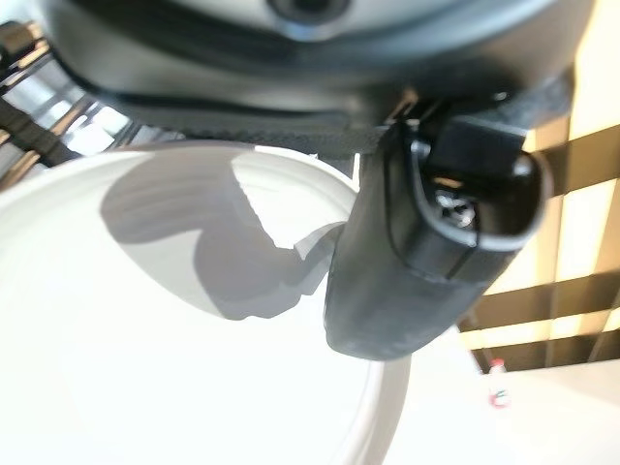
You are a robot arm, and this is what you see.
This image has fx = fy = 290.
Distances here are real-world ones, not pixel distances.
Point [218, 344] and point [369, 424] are 8.3 centimetres apart.
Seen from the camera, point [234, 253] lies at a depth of 12.0 centimetres.
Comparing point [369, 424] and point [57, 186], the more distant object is point [369, 424].
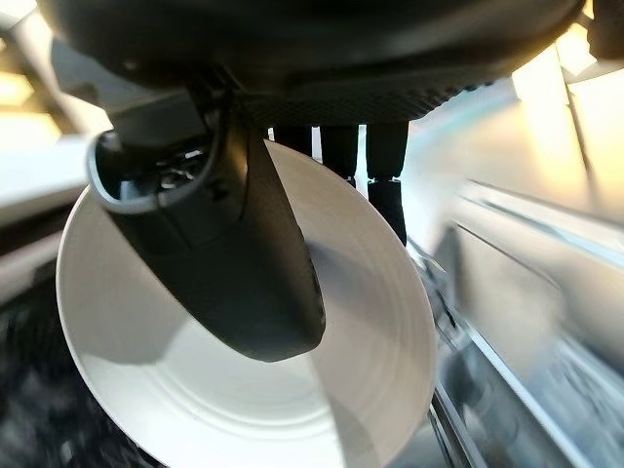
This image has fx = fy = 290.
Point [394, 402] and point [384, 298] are 4.5 centimetres apart.
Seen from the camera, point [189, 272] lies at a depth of 7.0 centimetres.
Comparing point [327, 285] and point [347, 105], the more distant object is point [327, 285].
